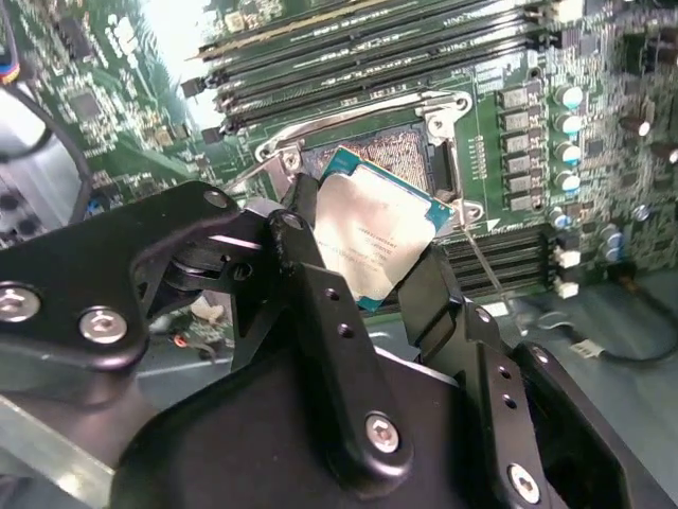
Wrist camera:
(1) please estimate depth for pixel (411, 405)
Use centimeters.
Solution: Around 7.9 cm.
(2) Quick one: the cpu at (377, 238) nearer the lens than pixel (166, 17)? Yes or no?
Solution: Yes.
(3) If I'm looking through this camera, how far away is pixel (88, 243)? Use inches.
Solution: The camera is 2.8 in from pixel (88, 243).
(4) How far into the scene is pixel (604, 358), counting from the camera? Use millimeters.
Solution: Pixel (604, 358) sits about 203 mm away.
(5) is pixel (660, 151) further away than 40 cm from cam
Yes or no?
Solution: No.
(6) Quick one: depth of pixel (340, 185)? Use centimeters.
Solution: About 13.7 cm.
